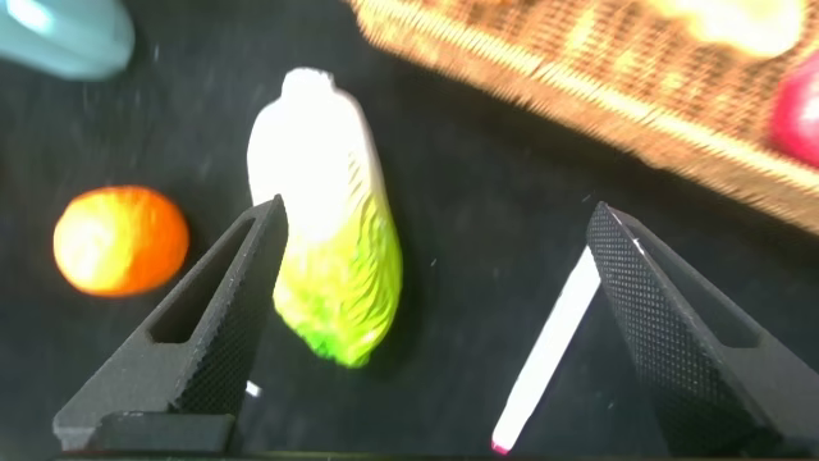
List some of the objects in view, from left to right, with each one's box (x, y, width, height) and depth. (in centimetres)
- light blue cup: [0, 0, 134, 81]; 26.9 cm
- orange fruit: [54, 186, 135, 110]; 25.8 cm
- wicker basket: [349, 0, 470, 234]; 24.6 cm
- white marker: [491, 247, 109, 208]; 25.8 cm

